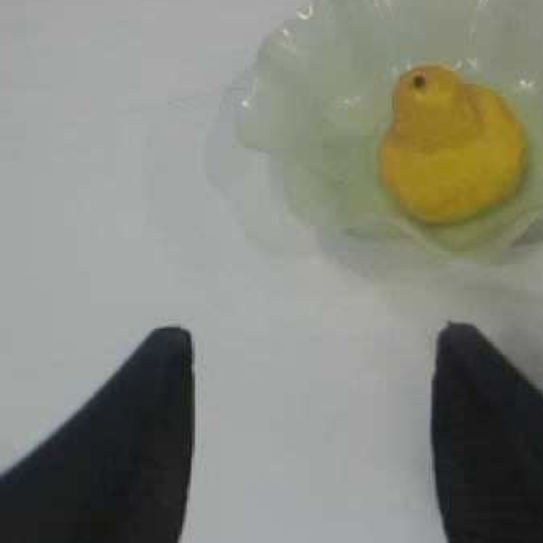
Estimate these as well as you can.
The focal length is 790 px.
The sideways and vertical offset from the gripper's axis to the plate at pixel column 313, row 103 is 0.4cm right and 5.5cm down.
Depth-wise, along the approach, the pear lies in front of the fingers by 25.4cm.
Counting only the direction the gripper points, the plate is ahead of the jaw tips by 34.7cm.
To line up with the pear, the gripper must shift right.
